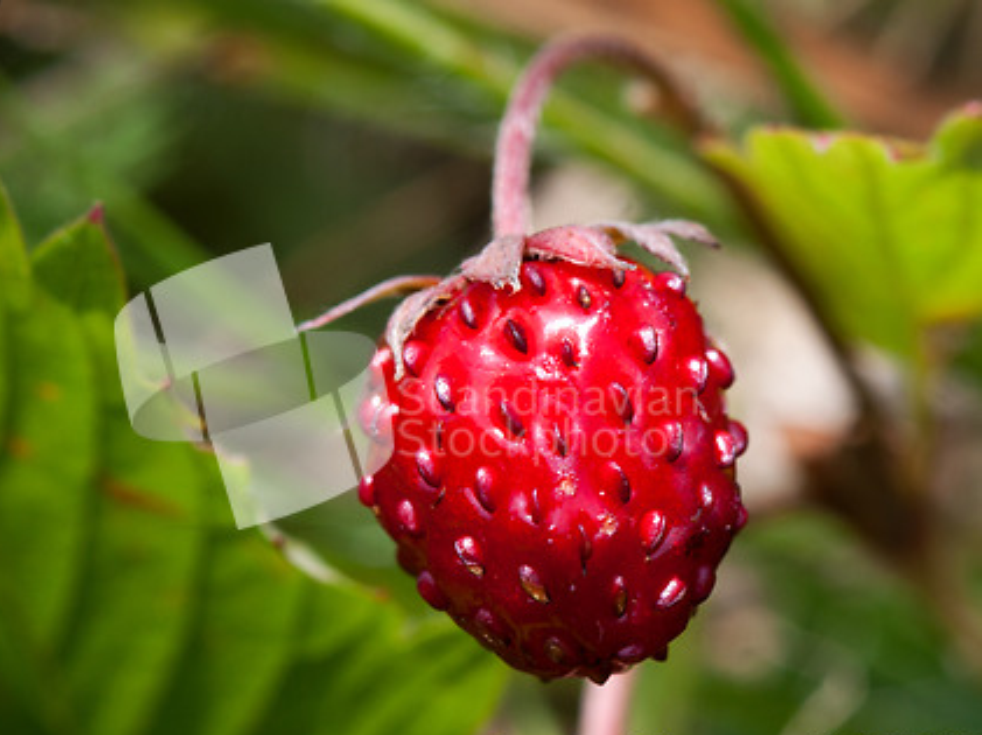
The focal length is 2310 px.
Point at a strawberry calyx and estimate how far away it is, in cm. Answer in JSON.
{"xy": [546, 248], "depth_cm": 7.2}
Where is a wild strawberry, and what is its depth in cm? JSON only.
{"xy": [553, 432], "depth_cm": 6.8}
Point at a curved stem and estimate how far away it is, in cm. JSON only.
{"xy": [532, 108], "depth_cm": 8.1}
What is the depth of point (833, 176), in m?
0.088
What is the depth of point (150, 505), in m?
0.085
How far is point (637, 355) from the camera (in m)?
0.069
